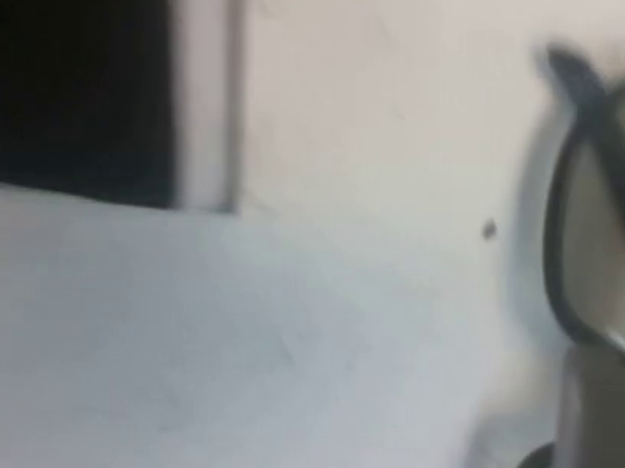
1. Let me know the depth of the spot at pixel [611, 376]. Tell me briefly.
It's about 0.102 m away.
2. Could you estimate how far the spot at pixel [65, 239] is from the camera? Tell me briefly.
Close to 0.232 m.
3. Guess how far the spot at pixel [23, 404] is from the lens. Tell me briefly.
I'd estimate 0.241 m.
4. depth of the spot at pixel [317, 128]
Tell me briefly.
0.213 m or so.
